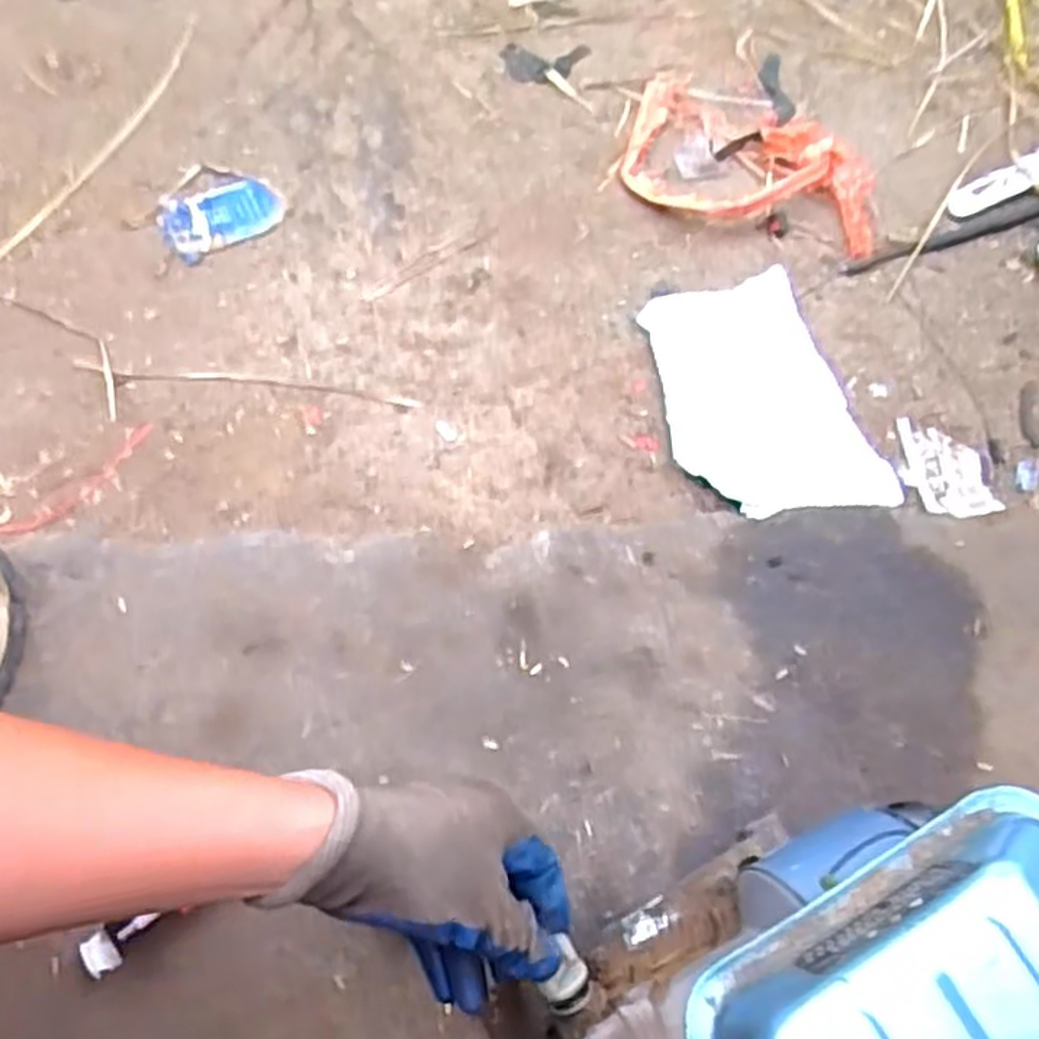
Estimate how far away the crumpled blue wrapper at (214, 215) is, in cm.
92.6
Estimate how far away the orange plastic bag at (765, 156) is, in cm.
94.7
